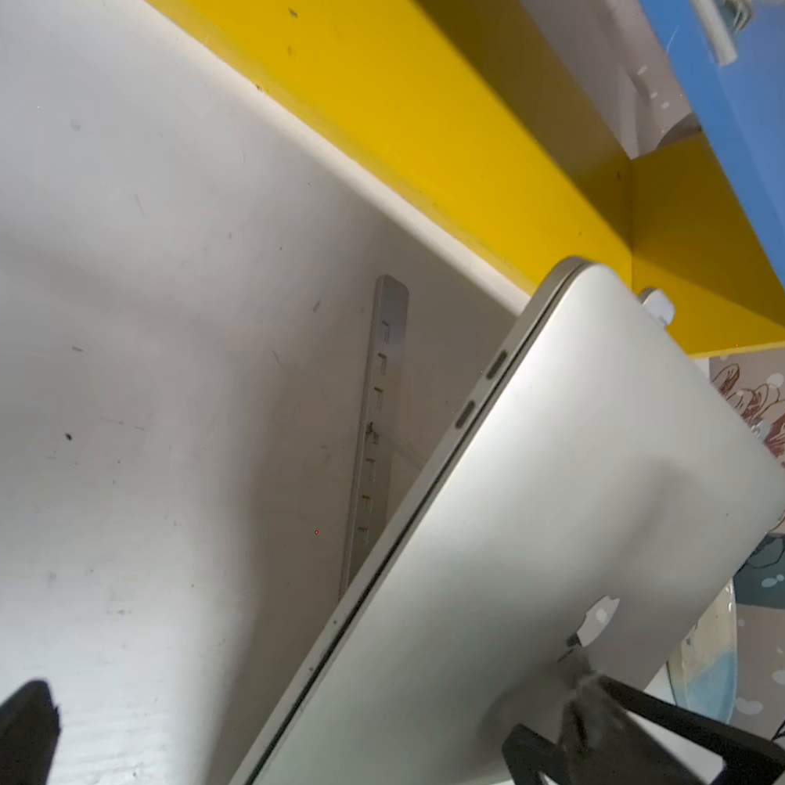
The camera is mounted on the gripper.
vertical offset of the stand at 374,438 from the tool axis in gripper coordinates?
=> 45 mm down
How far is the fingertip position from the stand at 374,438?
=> approximately 177 mm
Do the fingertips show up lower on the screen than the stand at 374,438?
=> yes
